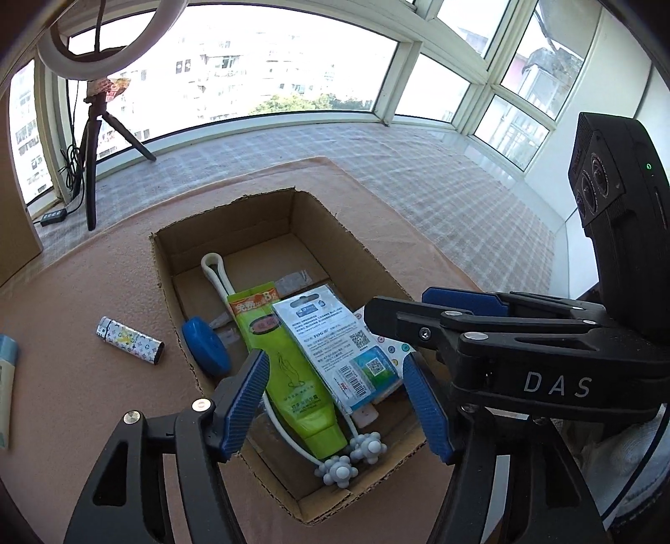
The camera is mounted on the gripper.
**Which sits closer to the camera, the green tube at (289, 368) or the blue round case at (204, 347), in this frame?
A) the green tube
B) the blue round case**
B) the blue round case

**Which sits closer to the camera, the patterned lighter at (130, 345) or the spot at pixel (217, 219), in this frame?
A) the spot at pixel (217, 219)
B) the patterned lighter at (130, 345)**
B) the patterned lighter at (130, 345)

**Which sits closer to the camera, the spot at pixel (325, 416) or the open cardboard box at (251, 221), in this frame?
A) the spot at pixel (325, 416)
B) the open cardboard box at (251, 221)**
A) the spot at pixel (325, 416)

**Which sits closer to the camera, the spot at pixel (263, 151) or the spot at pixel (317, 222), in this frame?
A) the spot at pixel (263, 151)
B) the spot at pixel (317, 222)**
B) the spot at pixel (317, 222)

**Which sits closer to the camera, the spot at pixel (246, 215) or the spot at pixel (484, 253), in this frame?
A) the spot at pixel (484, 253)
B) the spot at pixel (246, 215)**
B) the spot at pixel (246, 215)

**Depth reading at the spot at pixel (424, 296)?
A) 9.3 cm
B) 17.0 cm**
B) 17.0 cm

